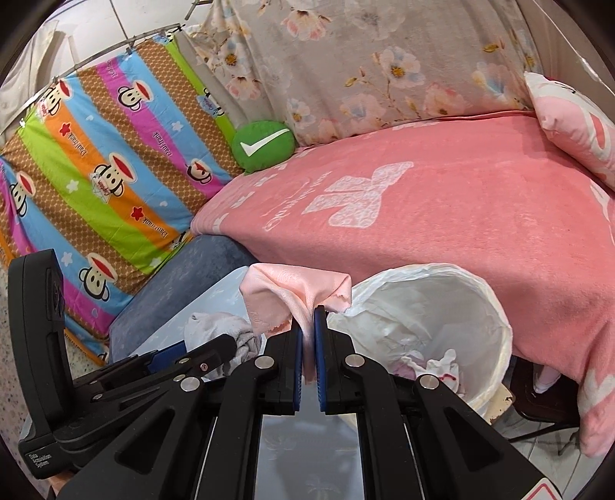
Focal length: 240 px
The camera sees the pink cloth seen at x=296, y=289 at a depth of 12.1 cm.
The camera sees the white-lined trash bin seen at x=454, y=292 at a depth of 30.7 cm.
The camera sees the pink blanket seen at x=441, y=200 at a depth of 38.3 cm.
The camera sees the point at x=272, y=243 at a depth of 61.8 cm.
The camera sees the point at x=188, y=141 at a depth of 100.9 cm.
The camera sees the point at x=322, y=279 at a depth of 12.5 cm.
